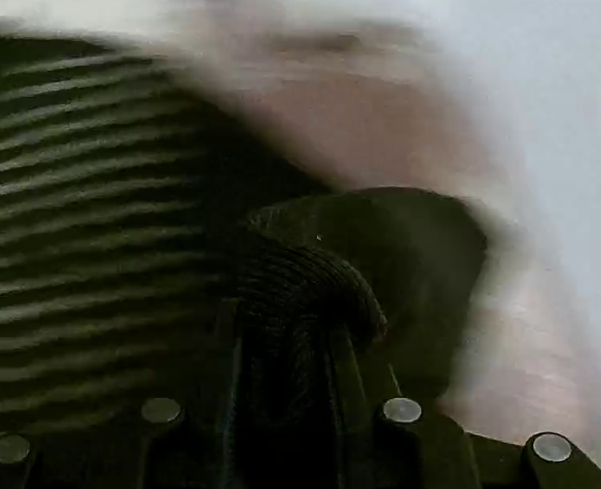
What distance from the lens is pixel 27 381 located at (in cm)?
19.0

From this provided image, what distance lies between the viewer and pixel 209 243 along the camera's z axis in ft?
0.804

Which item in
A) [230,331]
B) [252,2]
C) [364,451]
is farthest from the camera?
[252,2]

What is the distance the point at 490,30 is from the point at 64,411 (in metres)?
0.481

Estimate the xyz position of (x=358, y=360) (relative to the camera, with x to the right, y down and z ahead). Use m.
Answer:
(0.011, 0.023, 0.094)

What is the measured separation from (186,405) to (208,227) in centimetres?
17.6

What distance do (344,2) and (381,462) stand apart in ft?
1.285

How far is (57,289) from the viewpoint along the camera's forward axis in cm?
21.0

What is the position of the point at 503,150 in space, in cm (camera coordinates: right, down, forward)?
(17.6, -7.7, 39.5)

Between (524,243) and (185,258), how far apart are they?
0.268m

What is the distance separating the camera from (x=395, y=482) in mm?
67

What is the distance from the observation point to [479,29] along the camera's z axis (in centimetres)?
44.6

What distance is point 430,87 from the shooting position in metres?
0.383

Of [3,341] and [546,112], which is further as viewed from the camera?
[546,112]

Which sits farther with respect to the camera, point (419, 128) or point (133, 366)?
point (419, 128)

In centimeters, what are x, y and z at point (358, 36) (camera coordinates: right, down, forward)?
(4.7, -16.5, 36.8)

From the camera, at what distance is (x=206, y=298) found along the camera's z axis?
23.1 centimetres

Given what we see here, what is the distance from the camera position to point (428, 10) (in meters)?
0.446

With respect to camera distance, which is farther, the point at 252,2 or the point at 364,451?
the point at 252,2

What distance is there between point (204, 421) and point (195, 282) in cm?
16.2

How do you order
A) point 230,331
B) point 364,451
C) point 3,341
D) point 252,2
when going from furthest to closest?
1. point 252,2
2. point 3,341
3. point 230,331
4. point 364,451

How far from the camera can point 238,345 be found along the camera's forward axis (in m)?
0.097

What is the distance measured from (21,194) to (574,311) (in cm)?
40.2
